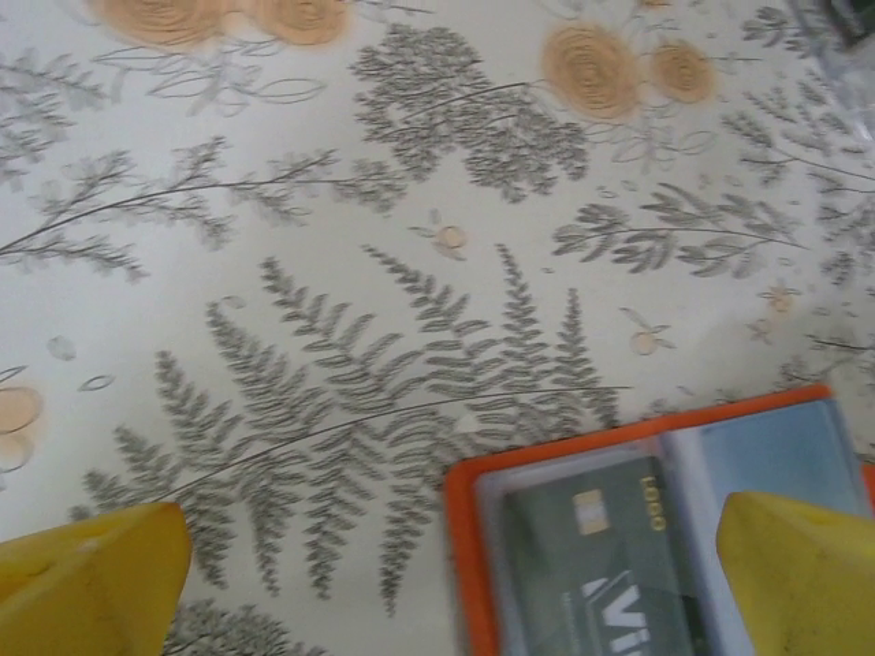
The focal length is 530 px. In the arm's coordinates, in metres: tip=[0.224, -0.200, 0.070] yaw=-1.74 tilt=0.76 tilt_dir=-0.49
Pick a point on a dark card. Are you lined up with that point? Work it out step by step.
Dark card: at (603, 562)
Where the gripper would land if lowered straight down: (391, 505)
Error right in the picture ≈ 0.059 m
Error up in the picture ≈ -0.016 m
Picture right, in the arm's axes = (cos(yaw), sin(yaw)) = (cos(-1.74), sin(-1.74)) = (-0.168, -0.986)
Picture up, in the arm's axes = (-sin(yaw), cos(yaw)) = (0.986, -0.168)
Move = error right × picture right + error up × picture up = 0.059 × (-0.168, -0.986) + (-0.016) × (0.986, -0.168) = (-0.026, -0.055) m
Target = tip + move = (0.224, -0.200) + (-0.026, -0.055) = (0.198, -0.255) m
Distance to move = √((-0.026)² + (-0.055)²) = 0.061 m
Lined up (within 0.02 m)? 0.061 ≥ 0.02, so no
